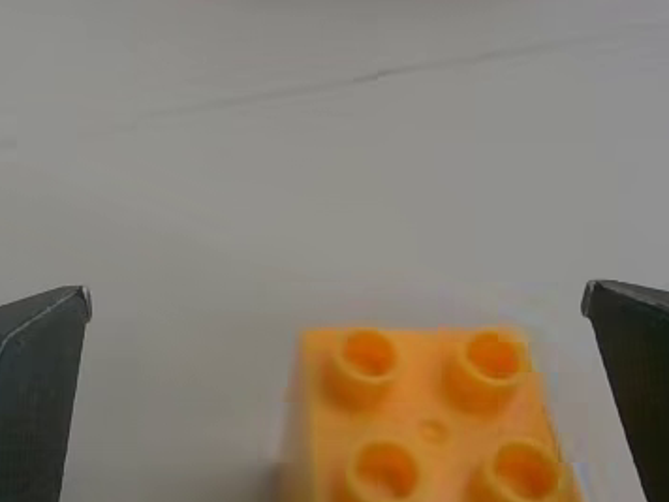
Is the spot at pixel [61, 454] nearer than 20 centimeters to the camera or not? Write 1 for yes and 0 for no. 1
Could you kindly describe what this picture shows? A slightly blurry orange-yellow toy brick with four visible studs sits on a plain grey surface with a faint line across it, with the dark fingers of an open gripper at the left and right edges.
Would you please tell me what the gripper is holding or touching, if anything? The gripper does not appear to be holding or touching anything, as its fingers are wide open.
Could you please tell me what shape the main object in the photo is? It is blocky and roughly square, with round, hollow studs on top.
